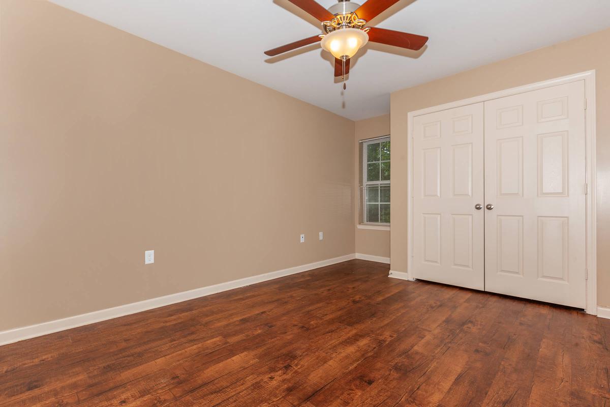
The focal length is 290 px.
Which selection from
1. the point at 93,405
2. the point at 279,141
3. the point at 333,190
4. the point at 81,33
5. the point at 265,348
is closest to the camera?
the point at 93,405

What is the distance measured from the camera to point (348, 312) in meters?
2.58

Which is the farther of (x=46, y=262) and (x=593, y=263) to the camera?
(x=593, y=263)

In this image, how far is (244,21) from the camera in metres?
2.41

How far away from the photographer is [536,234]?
2.86 m

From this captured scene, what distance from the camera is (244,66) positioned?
10.5 feet

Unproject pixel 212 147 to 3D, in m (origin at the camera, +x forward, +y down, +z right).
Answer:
(3.16, -0.62, -1.03)

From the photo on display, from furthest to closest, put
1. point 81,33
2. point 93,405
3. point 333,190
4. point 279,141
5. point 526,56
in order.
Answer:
point 333,190 → point 279,141 → point 526,56 → point 81,33 → point 93,405

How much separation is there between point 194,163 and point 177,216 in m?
0.58

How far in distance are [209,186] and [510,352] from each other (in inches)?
116

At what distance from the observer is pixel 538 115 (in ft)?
9.37

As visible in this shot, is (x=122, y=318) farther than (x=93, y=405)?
Yes

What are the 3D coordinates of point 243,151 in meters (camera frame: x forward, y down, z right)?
(3.47, -0.63, -0.75)

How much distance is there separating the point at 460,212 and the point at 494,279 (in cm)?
79

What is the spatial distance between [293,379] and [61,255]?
79.4 inches

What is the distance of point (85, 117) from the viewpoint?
2.34m

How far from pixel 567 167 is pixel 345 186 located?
2911 millimetres

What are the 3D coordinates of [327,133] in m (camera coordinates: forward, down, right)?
(4.70, -1.15, 0.37)

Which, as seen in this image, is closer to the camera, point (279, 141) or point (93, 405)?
point (93, 405)

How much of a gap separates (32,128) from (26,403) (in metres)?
1.81

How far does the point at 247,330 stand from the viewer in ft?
7.29

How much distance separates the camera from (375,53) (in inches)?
114

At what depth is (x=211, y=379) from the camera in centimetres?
159
